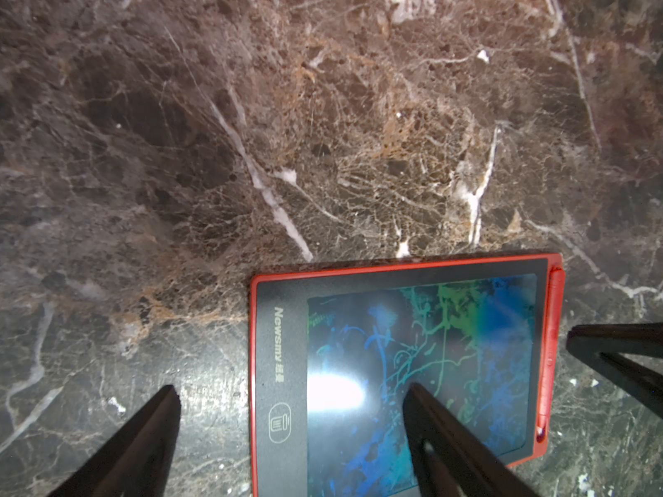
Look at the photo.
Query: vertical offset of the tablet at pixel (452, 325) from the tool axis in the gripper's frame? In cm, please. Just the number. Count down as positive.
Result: 3.1
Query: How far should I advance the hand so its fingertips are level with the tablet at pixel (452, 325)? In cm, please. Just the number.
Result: 6.9
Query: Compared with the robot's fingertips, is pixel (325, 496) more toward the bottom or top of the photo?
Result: bottom
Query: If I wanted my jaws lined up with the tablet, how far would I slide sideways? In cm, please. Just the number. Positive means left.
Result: -9.9
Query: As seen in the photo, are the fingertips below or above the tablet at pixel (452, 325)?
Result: below
